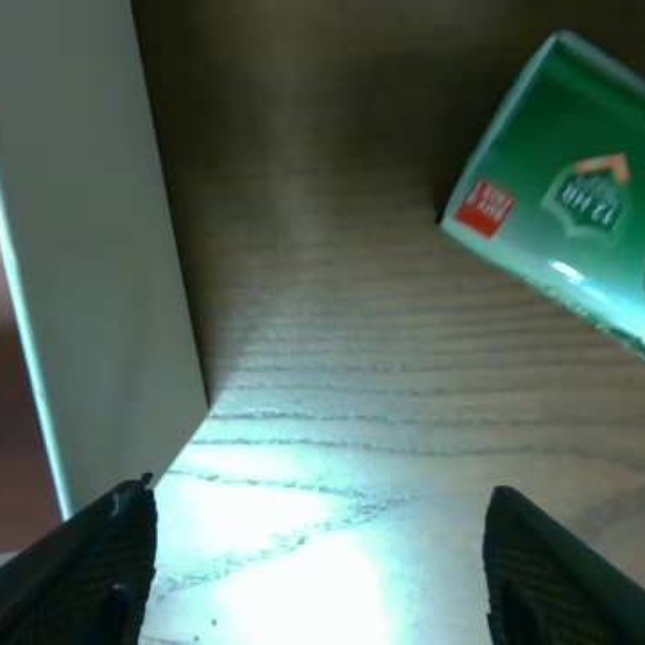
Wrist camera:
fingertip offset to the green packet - right 3.1 inches; up 1.4 inches; forward 2.7 inches
